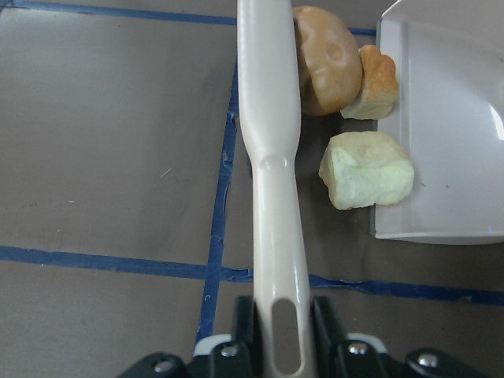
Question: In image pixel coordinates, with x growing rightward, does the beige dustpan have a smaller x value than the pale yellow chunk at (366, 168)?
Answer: no

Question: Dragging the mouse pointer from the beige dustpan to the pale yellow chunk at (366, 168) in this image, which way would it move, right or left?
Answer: left

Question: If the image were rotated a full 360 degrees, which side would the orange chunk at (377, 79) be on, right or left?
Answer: right

